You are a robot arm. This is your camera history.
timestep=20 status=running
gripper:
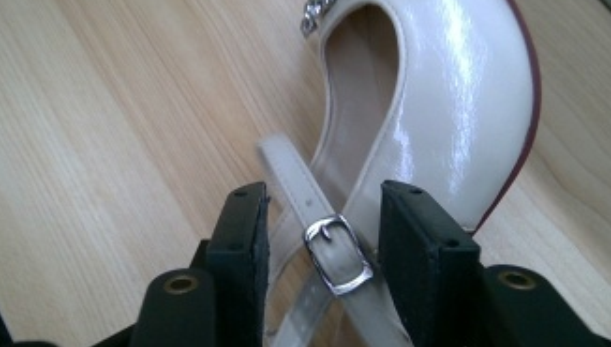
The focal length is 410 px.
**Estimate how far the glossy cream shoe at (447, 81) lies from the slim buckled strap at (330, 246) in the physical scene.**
5.1 cm

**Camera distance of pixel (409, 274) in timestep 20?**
8.0 cm

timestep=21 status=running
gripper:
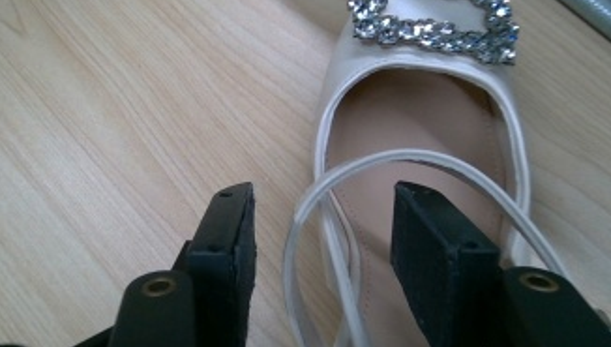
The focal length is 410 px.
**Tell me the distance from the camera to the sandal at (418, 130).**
17.5 cm

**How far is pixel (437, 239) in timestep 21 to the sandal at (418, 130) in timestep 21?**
10.5 cm

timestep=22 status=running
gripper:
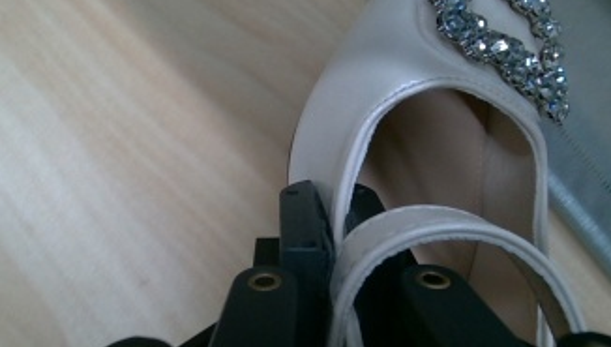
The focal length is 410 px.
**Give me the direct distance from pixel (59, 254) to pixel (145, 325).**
4.1 cm

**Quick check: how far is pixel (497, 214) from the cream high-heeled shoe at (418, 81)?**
7.5 cm

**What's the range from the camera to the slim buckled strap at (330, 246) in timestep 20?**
9.3 cm

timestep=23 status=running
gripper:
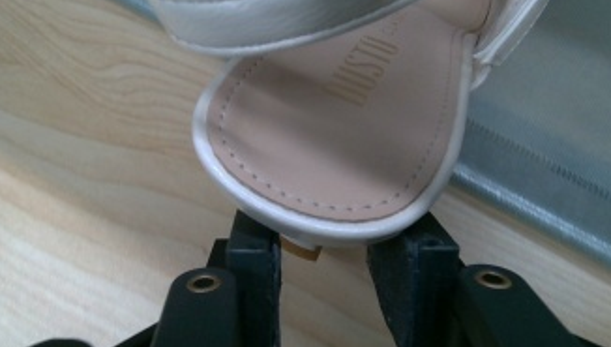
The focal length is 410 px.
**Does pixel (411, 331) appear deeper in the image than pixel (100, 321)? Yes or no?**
No

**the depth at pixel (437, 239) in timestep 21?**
7.7 cm

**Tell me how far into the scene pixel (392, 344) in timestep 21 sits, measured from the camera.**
15.8 cm

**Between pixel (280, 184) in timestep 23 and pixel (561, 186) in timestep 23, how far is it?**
13.5 cm

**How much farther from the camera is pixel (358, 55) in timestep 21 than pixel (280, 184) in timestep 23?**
5.9 cm

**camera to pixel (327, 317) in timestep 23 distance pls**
14.8 cm

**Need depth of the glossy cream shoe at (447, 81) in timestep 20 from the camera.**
10.5 cm

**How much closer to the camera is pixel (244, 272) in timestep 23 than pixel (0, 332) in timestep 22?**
6.2 cm

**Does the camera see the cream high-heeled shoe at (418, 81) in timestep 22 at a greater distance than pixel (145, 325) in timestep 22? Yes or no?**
No

